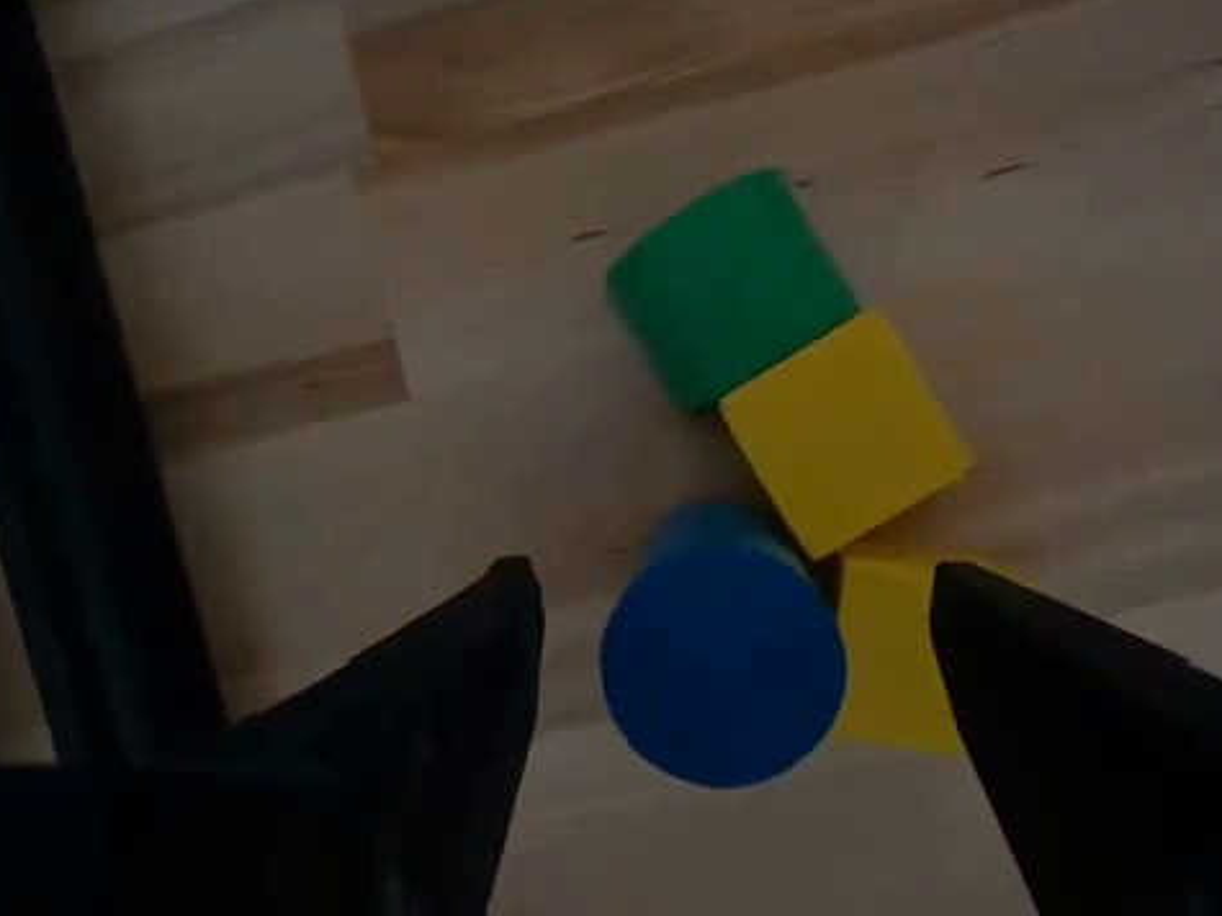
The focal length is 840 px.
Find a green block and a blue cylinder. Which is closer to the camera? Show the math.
Green block: at (729, 286), depth ≈ 12.7 cm
Blue cylinder: at (724, 657), depth ≈ 9.9 cm
Depths: 9.9 < 12.7
Answer: blue cylinder
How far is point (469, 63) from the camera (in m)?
0.148
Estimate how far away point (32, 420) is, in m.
0.142
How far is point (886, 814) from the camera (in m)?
0.154
